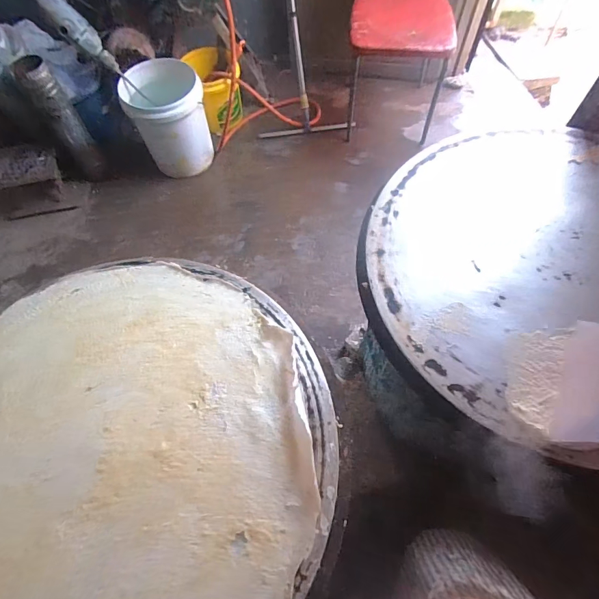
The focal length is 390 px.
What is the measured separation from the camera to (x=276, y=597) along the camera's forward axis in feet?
1.515

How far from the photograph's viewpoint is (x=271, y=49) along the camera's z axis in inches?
81.73

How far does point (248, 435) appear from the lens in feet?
1.777

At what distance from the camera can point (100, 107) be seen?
1.734 m

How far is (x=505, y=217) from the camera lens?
0.680 m

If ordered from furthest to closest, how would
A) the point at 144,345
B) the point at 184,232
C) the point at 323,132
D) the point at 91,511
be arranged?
the point at 323,132
the point at 184,232
the point at 144,345
the point at 91,511

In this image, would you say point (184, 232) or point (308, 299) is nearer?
point (308, 299)

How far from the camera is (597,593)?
1.031 metres

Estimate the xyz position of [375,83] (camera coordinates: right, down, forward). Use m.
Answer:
(0.377, -1.067, 1.917)

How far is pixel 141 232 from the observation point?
1.669 m

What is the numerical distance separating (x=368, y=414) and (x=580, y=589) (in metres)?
0.728

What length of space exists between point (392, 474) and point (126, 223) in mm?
1449

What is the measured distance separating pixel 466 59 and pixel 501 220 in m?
1.776

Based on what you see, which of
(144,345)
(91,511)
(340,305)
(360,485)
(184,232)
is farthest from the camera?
(184,232)

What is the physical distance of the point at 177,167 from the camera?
1.715 meters

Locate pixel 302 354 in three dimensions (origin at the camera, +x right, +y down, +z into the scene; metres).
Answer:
(0.005, 0.085, 0.601)

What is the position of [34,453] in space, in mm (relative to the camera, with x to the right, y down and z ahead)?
(-367, 212, 536)

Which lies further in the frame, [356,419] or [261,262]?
[261,262]

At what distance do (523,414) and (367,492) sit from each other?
2.059 ft

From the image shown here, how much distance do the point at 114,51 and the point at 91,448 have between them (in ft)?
5.364

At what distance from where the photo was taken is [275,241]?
1594 millimetres

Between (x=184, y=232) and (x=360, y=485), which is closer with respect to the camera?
(x=360, y=485)

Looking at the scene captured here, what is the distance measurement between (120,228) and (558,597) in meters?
1.983
